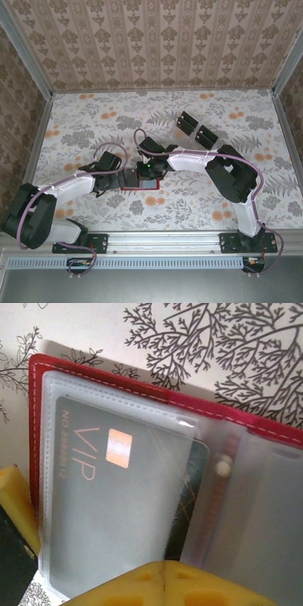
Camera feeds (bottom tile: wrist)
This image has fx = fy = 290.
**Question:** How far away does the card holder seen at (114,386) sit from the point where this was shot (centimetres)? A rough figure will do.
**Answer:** 10

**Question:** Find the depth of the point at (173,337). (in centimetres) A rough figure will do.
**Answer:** 8

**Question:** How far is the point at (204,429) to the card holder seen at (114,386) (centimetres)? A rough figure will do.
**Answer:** 3

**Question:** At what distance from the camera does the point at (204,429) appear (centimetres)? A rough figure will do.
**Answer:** 8

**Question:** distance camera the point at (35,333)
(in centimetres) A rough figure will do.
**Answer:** 11

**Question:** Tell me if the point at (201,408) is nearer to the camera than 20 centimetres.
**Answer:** yes

